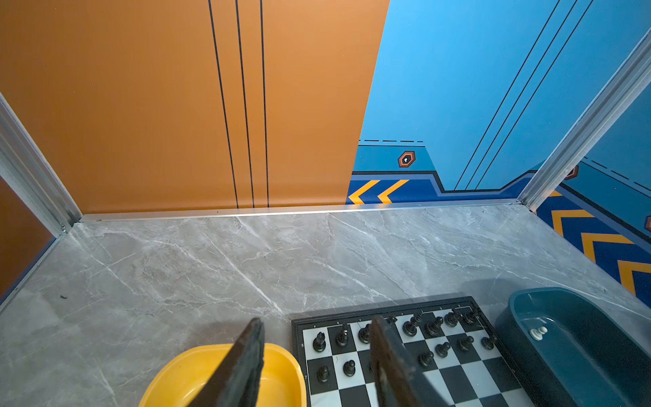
relative depth the spot at [588, 56] wrt the spot at [461, 363] (centimeters) = 16.2
